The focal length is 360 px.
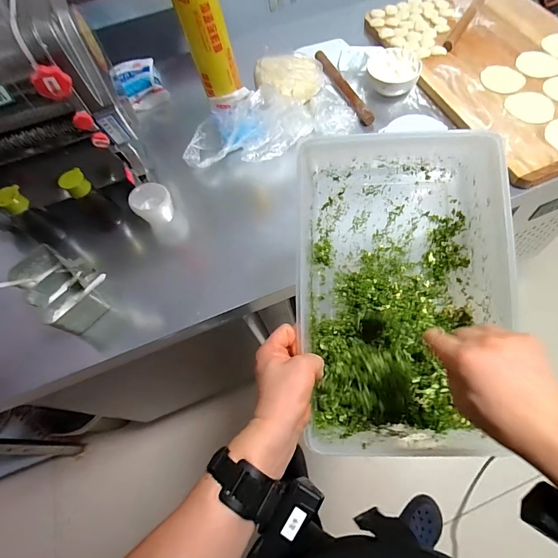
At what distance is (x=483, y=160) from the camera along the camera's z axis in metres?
0.42

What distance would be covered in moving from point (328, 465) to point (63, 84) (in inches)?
48.00

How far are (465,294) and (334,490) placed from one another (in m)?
0.97

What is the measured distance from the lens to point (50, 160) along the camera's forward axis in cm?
79.5

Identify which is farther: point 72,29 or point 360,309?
point 72,29

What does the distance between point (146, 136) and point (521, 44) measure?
3.187 feet

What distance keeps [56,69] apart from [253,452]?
0.57m

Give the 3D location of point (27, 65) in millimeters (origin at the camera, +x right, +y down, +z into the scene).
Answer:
(-360, -310, 535)

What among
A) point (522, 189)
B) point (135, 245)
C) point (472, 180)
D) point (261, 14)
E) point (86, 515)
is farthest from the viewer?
point (86, 515)

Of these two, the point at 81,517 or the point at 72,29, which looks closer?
the point at 72,29

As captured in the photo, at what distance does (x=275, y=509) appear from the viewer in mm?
350

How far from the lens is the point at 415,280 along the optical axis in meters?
0.50

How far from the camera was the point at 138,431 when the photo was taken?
1325 mm

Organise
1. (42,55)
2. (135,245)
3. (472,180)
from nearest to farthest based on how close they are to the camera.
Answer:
(472,180), (42,55), (135,245)

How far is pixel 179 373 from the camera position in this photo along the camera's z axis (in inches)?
44.24

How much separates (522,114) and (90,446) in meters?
1.56

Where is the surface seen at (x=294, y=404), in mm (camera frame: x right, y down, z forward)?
(17, 124, 377)

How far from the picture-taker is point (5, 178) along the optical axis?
0.72m

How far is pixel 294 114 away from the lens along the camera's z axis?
739 mm

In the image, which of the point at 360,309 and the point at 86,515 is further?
the point at 86,515

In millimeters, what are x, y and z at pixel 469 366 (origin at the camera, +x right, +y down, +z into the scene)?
(159, 72, 295)

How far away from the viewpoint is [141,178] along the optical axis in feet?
2.58

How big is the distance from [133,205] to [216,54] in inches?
13.63
